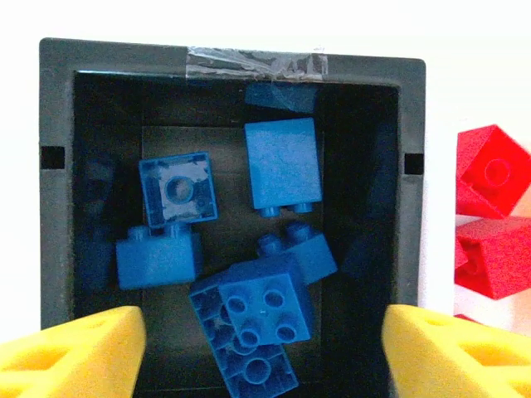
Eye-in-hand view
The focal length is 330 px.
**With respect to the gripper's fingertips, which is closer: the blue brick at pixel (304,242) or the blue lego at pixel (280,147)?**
the blue brick

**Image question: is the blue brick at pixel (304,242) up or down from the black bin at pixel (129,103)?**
down

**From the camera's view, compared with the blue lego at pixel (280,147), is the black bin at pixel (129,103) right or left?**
left

